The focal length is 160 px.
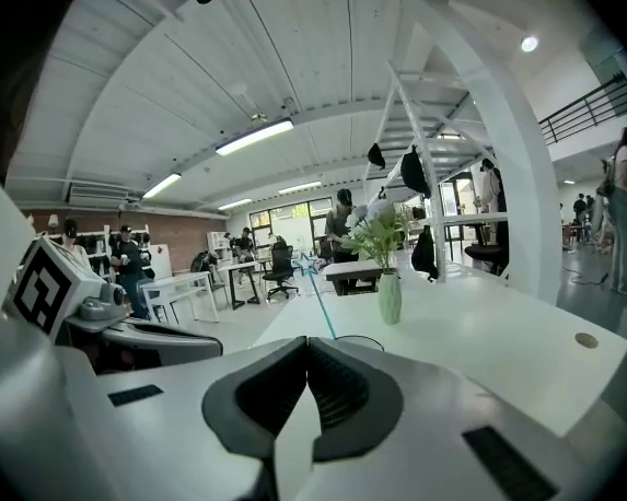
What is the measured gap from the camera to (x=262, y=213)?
16.394 ft

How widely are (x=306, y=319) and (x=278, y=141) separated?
12.053 feet

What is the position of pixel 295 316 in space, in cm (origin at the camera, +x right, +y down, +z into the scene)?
(-6.2, 23.9, 56.9)

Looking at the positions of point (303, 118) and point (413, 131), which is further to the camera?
point (303, 118)

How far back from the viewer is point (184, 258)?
485.9 centimetres

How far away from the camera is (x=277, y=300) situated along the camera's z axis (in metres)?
3.39

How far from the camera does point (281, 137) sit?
2974 millimetres

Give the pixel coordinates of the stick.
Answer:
[318,298]

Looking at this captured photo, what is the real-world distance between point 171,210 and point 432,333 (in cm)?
668.7

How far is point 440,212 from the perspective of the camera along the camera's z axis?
715 mm

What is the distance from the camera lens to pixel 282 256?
391.6 cm

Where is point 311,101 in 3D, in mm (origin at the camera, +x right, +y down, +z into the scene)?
(-1, -2332, 2083)

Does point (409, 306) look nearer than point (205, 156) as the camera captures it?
Yes

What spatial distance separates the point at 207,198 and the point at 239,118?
3772 mm

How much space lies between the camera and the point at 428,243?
77.8 cm

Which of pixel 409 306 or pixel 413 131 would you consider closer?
pixel 409 306

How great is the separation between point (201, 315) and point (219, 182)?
3.78 meters

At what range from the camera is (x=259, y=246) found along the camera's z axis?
16.421ft
